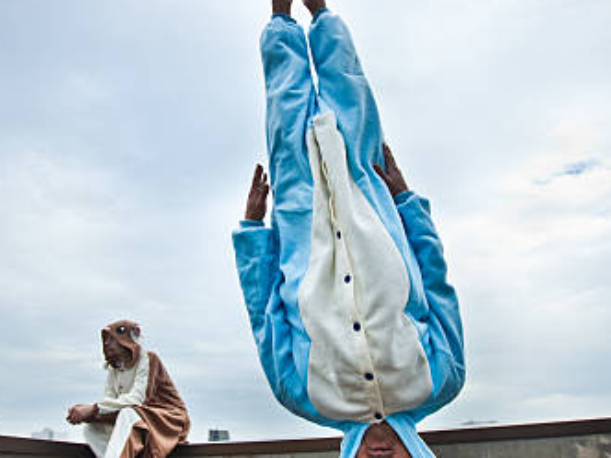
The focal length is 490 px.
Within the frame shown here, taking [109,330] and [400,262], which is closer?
[400,262]

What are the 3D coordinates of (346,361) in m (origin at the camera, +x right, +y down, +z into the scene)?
(0.13, 0.44, 1.65)

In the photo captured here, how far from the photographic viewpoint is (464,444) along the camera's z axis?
3692 millimetres

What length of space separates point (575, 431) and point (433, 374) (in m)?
2.44

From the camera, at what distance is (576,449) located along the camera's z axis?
11.5 feet

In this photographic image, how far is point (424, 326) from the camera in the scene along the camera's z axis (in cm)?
174

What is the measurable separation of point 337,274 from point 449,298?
46 centimetres

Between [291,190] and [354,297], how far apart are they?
1.79 ft

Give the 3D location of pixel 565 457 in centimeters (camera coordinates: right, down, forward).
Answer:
(178, 157, 351)

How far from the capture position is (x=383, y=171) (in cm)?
205

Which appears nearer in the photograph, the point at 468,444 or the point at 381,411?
the point at 381,411

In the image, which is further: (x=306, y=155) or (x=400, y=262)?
(x=306, y=155)

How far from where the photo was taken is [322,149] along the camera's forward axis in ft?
6.03

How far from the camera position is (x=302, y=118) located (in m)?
2.01

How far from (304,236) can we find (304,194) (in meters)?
0.17

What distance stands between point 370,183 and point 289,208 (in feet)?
1.10

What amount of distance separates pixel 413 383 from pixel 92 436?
3.29 meters

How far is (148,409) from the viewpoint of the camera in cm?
392

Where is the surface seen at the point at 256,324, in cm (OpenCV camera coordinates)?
(-20, 38, 193)

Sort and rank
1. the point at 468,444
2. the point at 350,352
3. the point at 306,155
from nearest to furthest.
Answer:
the point at 350,352
the point at 306,155
the point at 468,444

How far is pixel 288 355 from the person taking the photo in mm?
1823

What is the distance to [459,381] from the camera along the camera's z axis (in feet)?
5.97

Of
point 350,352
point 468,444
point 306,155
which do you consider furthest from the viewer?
point 468,444
